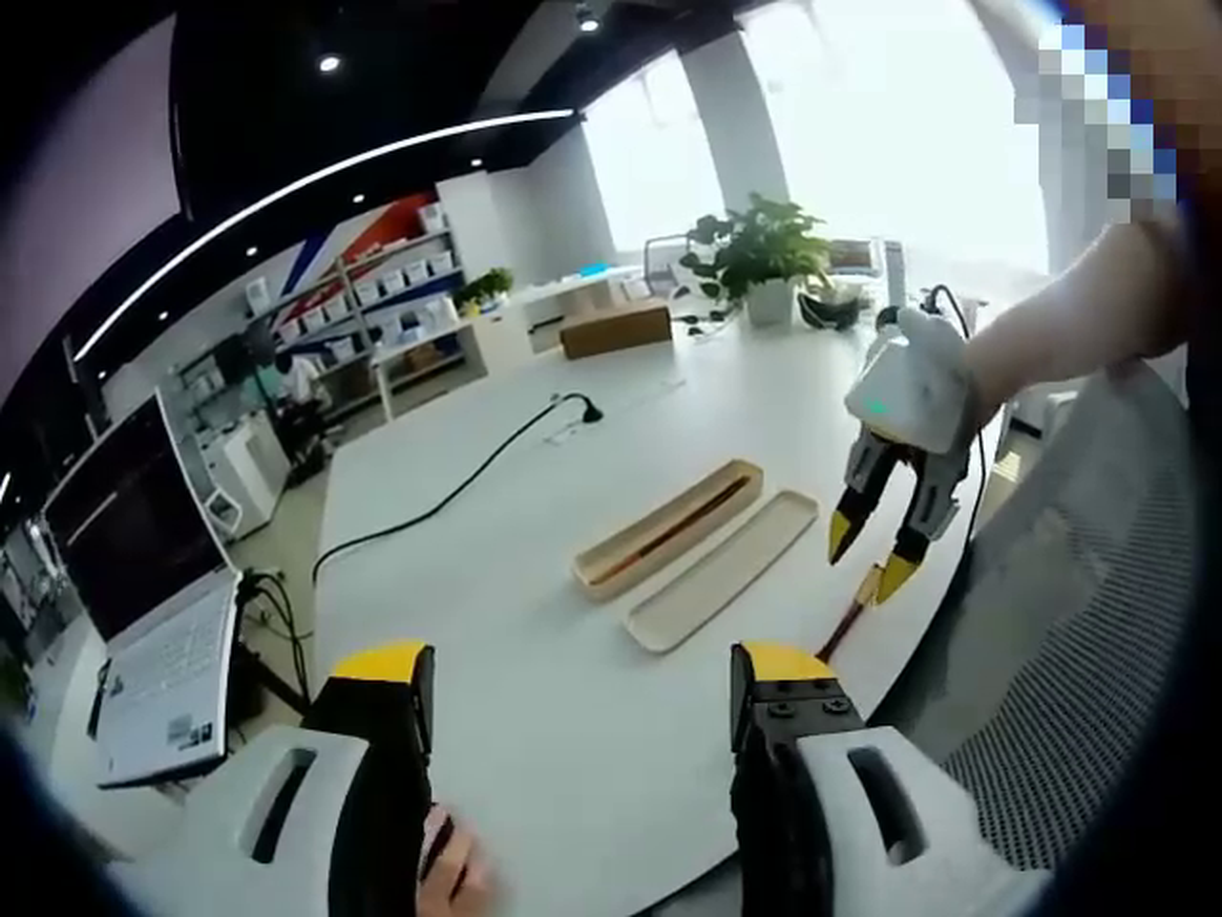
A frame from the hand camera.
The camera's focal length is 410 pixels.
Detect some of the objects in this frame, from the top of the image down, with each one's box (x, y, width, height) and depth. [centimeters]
- green potted plant: [680, 193, 151, 134]; 88.3 cm
- gray mesh chair: [643, 233, 48, 67]; 291.2 cm
- green potted plant: [454, 267, 60, 44]; 312.9 cm
- brown cardboard box: [559, 300, 113, 59]; 101.5 cm
- open wooden box: [573, 458, 191, 144]; 39.4 cm
- brown wooden stick: [817, 565, 65, 98]; 28.1 cm

